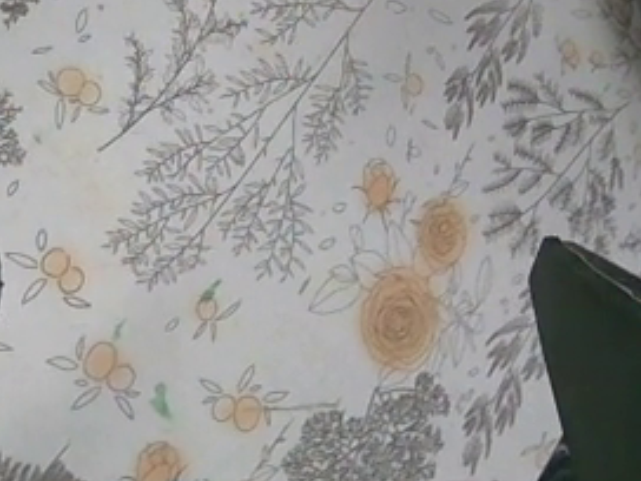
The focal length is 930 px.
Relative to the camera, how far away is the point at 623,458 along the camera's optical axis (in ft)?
0.388

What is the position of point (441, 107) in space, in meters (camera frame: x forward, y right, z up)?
(0.399, 0.052, 0.058)

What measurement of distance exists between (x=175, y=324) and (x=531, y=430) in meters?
0.183

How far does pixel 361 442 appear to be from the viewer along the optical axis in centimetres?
37.5

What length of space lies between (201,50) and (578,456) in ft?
0.777

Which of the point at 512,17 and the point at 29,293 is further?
the point at 512,17

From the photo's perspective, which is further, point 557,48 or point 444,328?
point 557,48

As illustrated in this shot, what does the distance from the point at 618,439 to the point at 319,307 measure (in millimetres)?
247

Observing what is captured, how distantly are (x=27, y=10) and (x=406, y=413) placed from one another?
8.52 inches

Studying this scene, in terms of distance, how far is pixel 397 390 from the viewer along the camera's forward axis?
38.5cm

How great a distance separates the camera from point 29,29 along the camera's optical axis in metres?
0.298

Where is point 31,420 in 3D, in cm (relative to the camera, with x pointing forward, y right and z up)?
(30.1, -9.4, -5.8)

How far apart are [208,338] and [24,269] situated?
72 millimetres

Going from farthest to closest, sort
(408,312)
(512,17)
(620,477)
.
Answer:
(512,17) → (408,312) → (620,477)

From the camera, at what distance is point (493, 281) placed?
1.361 feet

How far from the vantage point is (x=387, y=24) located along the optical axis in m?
0.382

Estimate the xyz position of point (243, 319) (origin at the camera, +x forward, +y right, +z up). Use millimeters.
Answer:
(345, -29, -28)

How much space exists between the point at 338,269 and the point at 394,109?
0.236ft

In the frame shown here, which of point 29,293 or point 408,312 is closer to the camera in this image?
point 29,293

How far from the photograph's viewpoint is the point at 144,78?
1.053ft

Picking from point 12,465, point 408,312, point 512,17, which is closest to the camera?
point 12,465

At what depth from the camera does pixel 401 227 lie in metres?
0.386

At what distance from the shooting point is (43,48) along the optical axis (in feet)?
0.986
